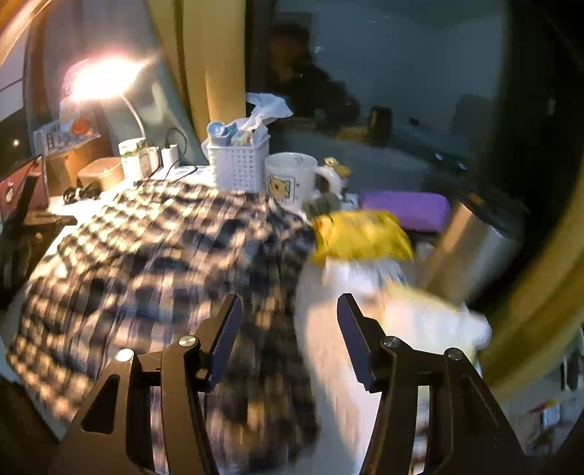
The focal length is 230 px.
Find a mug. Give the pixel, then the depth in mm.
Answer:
(292,177), 371 mm

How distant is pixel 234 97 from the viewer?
1.204ft

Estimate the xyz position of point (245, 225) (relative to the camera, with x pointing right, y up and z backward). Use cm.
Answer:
(-6.4, 1.9, -31.4)

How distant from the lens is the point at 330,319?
0.760ft

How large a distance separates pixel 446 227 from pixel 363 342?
18.5cm

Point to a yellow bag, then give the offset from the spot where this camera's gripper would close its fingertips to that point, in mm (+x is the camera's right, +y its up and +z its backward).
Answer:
(361,234), offset (87, 42, -137)

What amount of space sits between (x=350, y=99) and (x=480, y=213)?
405mm

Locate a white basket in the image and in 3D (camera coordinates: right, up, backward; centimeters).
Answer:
(239, 164), at (-8.8, 12.8, -37.0)

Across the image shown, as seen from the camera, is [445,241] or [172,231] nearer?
[445,241]

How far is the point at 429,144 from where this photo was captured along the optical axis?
1.541 ft

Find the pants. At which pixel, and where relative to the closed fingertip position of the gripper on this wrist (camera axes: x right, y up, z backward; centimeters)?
(153,249), offset (-19.5, 2.2, -14.9)

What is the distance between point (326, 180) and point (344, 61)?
28.1 cm

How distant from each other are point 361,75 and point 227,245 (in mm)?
445

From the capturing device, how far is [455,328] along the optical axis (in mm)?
146

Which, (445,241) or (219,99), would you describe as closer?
(445,241)

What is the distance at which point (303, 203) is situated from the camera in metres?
0.370

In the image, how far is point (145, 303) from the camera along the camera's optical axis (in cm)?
20.9

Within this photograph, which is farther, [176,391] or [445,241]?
[445,241]

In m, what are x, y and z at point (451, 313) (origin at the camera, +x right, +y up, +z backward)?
(0.146, -0.068, -0.156)

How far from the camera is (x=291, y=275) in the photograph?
26.6 centimetres

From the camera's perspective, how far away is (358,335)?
0.082 metres
